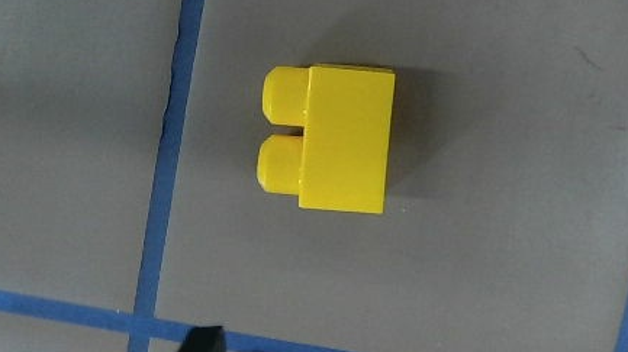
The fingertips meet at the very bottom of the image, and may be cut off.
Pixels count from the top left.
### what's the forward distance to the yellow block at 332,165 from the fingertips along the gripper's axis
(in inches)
4.7 inches

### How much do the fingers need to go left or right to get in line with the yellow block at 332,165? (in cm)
Left by 3.4 centimeters

